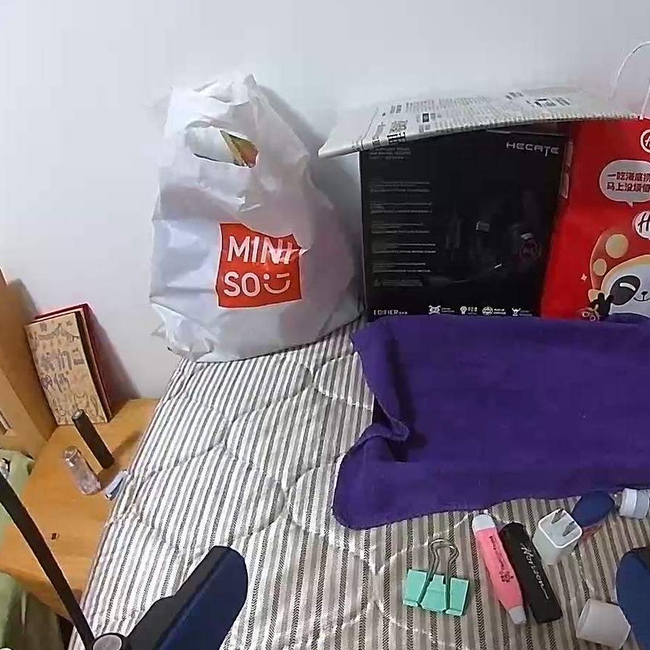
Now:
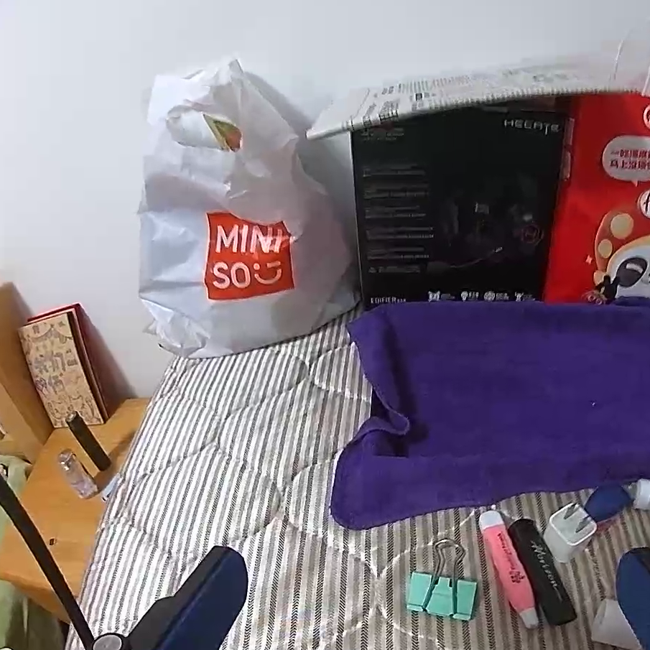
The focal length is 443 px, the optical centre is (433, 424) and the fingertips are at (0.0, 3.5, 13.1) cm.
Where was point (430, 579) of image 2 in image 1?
[425, 577]
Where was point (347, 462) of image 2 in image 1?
[349, 466]
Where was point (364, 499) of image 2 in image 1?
[365, 501]
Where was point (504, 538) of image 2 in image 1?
[495, 540]
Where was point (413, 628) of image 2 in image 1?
[408, 622]
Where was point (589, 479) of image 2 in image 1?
[579, 487]
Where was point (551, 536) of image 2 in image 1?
[540, 539]
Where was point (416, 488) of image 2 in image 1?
[414, 491]
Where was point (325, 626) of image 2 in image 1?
[325, 619]
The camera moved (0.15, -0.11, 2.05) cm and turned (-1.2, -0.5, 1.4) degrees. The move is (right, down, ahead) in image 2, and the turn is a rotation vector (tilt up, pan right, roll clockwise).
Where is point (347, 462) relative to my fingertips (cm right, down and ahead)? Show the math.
Same point in image 1: (349, 466)
Lens distortion: small
Without the rotation = (349, 466) rotated by (1.2, 0.5, -1.4) degrees = (354, 459)
Parallax in x = 354 - 347 = 7 px, too small to triangulate
Depth by eye ~ 31.7 cm
Right of the camera = (x - centre x) * depth / focal length = (347 - 433) * 31.7 / 443 = -6.2 cm
Down from the camera = (y - centre y) * depth / focal length = (462 - 424) * 31.7 / 443 = 2.7 cm
Offset = (right, down, depth) - fingertips = (-6.2, 2.7, 31.7) - (0.0, 3.5, 13.1) = (-6.2, -0.8, 18.6) cm
Between the fingers? no
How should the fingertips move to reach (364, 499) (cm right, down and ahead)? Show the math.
Same point in image 1: (365, 501)
Lens distortion: small
Without the rotation = (365, 501) rotated by (1.2, 0.5, -1.4) degrees = (371, 493)
Parallax in x = 371 - 364 = 7 px, too small to triangulate
Depth by eye ~ 30.6 cm
Right of the camera = (x - centre x) * depth / focal length = (364 - 433) * 30.6 / 443 = -4.8 cm
Down from the camera = (y - centre y) * depth / focal length = (499 - 424) * 30.6 / 443 = 5.2 cm
Offset = (right, down, depth) - fingertips = (-4.8, 5.2, 30.6) - (0.0, 3.5, 13.1) = (-4.8, 1.7, 17.5) cm
Between the fingers? no
